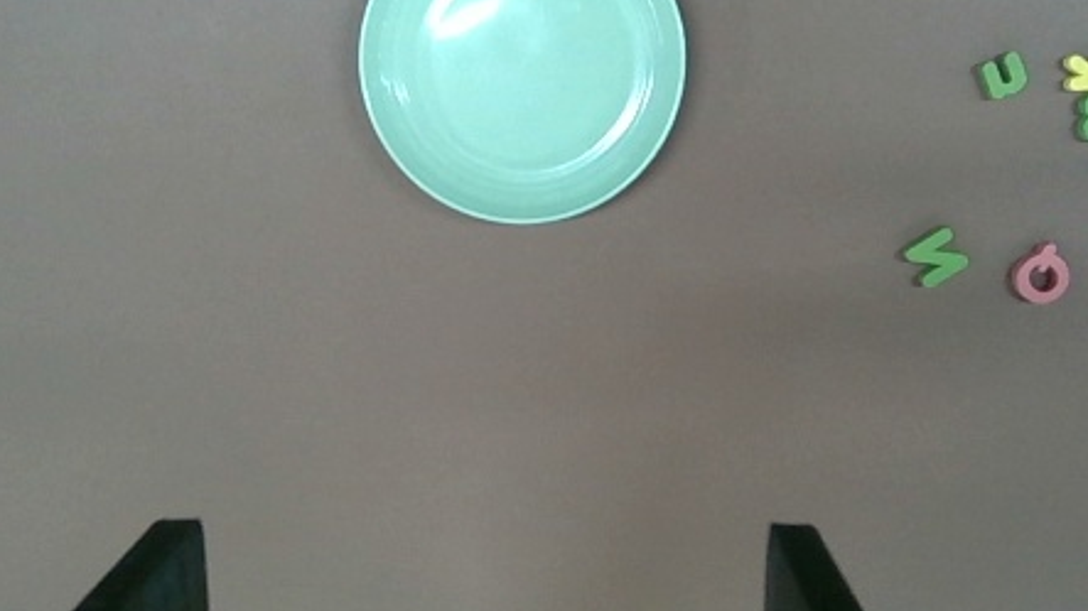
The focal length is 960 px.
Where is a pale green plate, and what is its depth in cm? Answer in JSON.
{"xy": [524, 35], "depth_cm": 59.5}
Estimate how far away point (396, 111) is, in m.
0.600
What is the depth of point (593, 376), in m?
0.640
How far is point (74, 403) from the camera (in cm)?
66.6
